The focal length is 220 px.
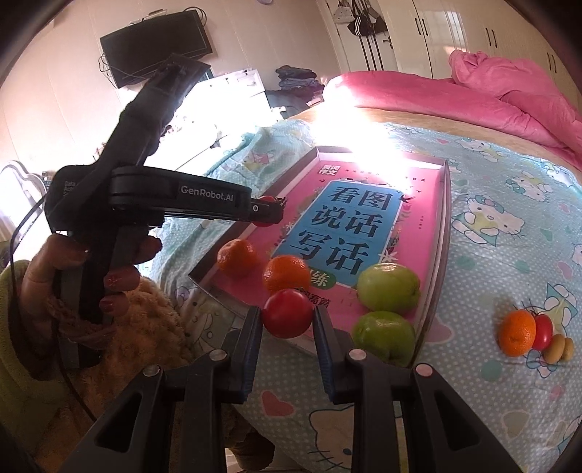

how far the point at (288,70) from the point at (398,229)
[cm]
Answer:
219.5 cm
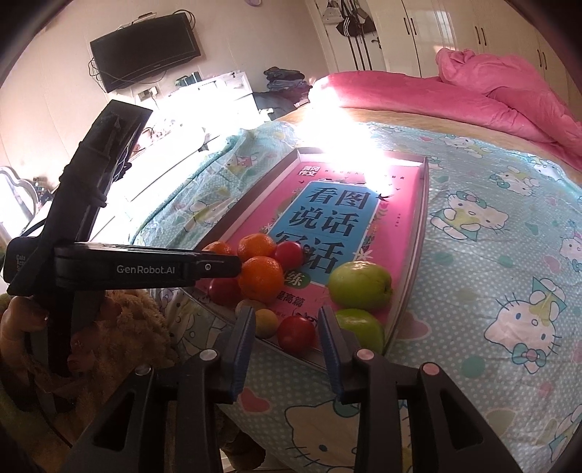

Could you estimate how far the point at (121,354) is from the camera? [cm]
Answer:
14.1 cm
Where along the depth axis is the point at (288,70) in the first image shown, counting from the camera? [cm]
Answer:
157.7 cm
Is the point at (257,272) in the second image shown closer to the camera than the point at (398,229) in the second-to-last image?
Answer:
Yes
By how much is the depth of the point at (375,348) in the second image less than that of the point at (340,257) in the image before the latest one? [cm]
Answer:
10.2 cm
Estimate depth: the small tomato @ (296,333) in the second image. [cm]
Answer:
14.7 cm
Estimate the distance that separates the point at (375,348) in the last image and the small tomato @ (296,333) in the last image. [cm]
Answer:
5.6 cm
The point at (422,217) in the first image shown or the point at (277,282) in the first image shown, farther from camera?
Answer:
The point at (422,217) in the first image shown
